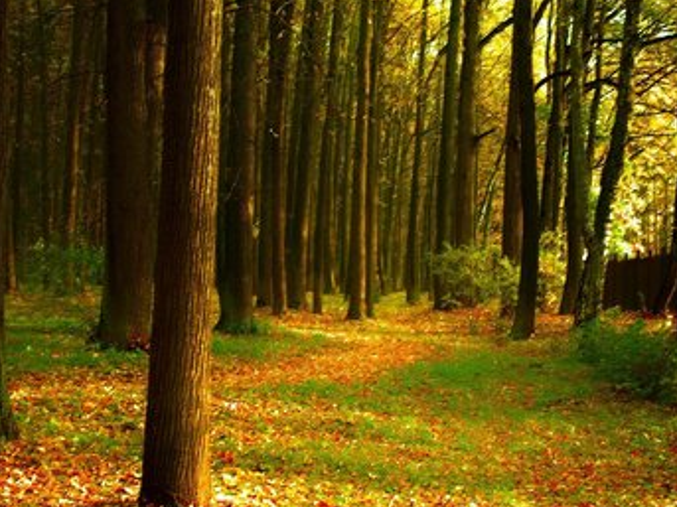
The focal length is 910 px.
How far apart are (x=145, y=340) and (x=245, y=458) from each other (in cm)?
603

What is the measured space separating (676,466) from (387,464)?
134 inches

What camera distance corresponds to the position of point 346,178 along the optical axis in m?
39.0

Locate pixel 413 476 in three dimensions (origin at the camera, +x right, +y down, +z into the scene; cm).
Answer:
(81, 239, 965)

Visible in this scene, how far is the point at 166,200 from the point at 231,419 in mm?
5173

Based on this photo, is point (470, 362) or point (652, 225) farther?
point (652, 225)

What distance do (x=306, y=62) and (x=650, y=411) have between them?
60.4ft

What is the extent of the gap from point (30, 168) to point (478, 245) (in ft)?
61.5

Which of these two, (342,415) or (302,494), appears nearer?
(302,494)

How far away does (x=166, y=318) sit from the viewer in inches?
269

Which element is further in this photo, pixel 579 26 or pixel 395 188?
pixel 395 188

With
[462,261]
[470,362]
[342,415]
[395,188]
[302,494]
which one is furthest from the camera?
[395,188]

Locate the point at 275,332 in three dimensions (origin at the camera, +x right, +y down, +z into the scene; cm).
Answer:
(-141, 178, 2041)

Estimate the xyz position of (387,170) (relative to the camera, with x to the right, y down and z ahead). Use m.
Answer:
(2.54, -4.24, 46.60)

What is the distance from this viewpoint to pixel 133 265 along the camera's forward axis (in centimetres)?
1482

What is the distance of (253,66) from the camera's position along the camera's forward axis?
19.7 meters

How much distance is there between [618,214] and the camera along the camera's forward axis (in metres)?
39.6

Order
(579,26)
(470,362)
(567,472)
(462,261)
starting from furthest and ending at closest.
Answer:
(462,261) → (579,26) → (470,362) → (567,472)

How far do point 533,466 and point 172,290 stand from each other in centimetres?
561

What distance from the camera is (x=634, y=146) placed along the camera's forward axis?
110ft

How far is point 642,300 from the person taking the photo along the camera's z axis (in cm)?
2660

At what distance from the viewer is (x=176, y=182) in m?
6.80

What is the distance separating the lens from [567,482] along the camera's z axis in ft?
32.1
